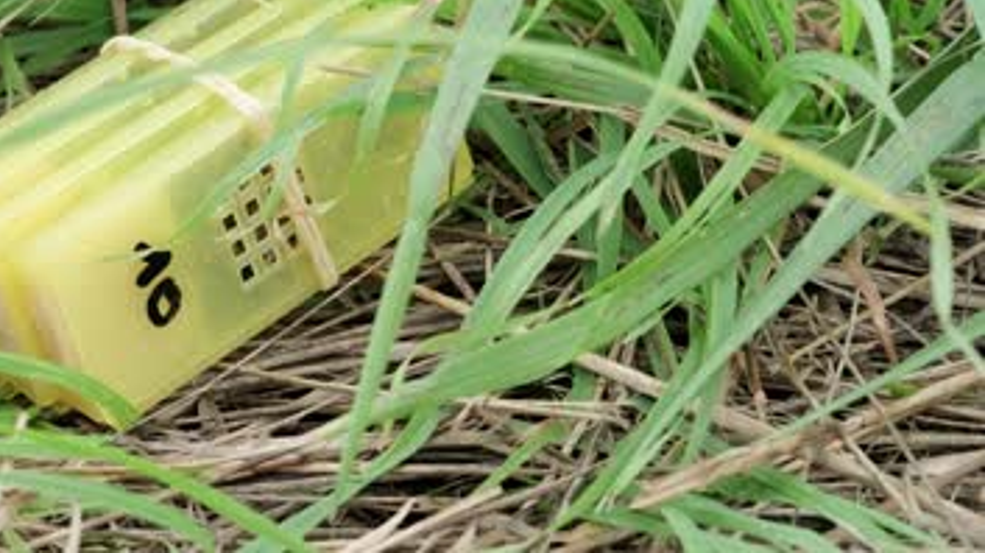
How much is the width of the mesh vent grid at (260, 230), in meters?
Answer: 0.012 m
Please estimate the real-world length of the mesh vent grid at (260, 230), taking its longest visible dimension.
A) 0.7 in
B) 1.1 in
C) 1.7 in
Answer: A) 0.7 in
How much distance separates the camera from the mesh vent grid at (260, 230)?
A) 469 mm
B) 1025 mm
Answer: A) 469 mm
